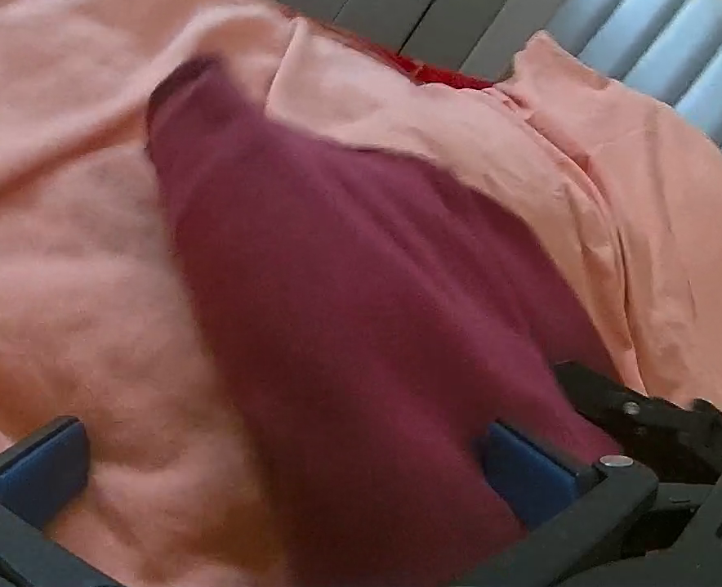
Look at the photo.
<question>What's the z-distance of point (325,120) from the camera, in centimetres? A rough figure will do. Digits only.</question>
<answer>44</answer>
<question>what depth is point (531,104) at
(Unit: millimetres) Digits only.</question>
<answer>782</answer>
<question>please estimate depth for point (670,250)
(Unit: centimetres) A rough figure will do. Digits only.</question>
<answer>64</answer>
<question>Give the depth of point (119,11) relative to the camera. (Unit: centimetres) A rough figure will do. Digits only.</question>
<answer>37</answer>
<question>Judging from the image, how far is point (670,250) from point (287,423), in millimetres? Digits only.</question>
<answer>625</answer>
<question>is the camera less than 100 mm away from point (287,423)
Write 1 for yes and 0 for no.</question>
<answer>0</answer>
